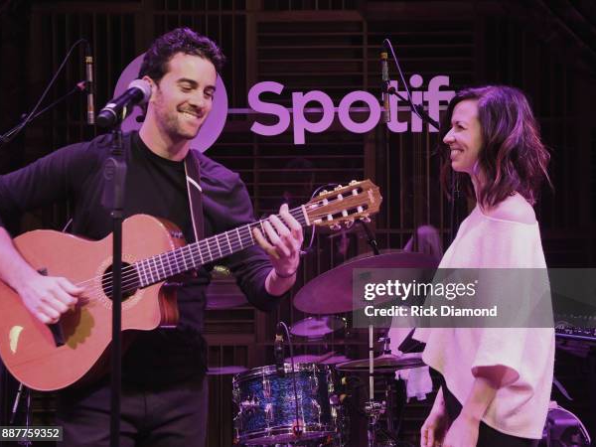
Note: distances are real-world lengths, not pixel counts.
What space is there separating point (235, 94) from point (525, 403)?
4637 millimetres

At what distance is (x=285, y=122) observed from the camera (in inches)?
248

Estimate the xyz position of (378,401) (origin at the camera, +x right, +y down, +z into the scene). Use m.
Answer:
(0.54, 1.20, 5.12)

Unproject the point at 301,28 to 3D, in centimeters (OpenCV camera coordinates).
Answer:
(3, -166, 650)

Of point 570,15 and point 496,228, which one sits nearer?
point 496,228

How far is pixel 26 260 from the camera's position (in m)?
2.87

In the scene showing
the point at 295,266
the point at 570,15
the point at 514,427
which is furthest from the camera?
the point at 570,15

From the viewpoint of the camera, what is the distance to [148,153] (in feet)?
9.41

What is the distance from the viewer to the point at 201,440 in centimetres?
269

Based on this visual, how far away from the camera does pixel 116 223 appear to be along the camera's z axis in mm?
2232

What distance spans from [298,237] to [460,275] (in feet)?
1.85

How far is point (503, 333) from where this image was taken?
2.28m

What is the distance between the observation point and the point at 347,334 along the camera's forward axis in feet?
20.5

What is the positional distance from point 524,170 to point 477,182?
159 millimetres

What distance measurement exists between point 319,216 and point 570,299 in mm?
3945

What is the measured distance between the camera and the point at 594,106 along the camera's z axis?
6.40m

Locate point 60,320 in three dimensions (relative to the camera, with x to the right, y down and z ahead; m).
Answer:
(-0.85, 0.35, 2.74)

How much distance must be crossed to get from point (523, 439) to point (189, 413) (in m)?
1.12

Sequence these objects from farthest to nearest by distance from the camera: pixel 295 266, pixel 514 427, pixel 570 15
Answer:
pixel 570 15 > pixel 295 266 > pixel 514 427

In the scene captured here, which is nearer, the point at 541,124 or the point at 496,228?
the point at 496,228

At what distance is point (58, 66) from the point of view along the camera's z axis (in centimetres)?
643

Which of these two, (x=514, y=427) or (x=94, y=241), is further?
(x=94, y=241)

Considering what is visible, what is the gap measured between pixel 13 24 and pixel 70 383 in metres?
4.44
